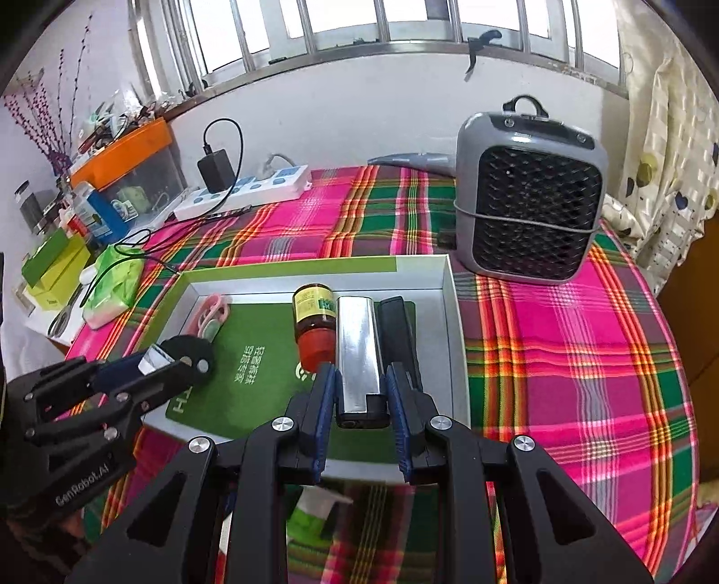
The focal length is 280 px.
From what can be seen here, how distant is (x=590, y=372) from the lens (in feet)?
0.460

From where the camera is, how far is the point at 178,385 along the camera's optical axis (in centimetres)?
12.3

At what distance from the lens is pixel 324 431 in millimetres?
80

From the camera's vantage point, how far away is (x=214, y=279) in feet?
0.758

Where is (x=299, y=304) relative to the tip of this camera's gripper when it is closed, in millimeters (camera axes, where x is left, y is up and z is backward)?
(40, 34, -53)

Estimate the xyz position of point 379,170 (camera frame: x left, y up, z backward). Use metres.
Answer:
(-0.033, 0.201, -0.396)

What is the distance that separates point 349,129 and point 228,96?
279 millimetres

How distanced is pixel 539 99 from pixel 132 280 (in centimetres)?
76.6

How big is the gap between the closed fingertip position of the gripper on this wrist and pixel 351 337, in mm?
20

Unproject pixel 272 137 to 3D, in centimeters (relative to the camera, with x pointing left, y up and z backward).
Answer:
(18.2, 34.8, -49.7)

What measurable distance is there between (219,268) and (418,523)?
0.240 m

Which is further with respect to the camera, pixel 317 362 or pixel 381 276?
pixel 381 276

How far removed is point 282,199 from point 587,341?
0.394 m

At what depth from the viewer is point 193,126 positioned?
467 millimetres

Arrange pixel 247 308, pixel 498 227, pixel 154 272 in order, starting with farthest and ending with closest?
pixel 154 272
pixel 247 308
pixel 498 227

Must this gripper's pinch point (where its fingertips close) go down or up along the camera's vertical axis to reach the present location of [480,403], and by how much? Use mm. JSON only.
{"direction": "down", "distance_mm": 27}

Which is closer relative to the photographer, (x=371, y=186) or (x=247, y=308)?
(x=247, y=308)

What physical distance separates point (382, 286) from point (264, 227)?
7.60 inches

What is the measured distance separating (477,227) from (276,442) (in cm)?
17.8

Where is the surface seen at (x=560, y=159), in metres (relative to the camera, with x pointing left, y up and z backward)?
(-0.125, 0.087, -0.119)

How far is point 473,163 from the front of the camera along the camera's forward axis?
150mm

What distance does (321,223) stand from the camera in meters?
0.310

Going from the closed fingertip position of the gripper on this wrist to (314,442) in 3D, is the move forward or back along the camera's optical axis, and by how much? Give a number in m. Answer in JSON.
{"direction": "back", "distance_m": 0.057}

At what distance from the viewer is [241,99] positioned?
42.8 centimetres

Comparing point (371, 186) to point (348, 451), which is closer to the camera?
point (348, 451)

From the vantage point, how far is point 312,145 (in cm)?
50.7

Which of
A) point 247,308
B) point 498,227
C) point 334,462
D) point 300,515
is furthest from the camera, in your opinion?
point 247,308
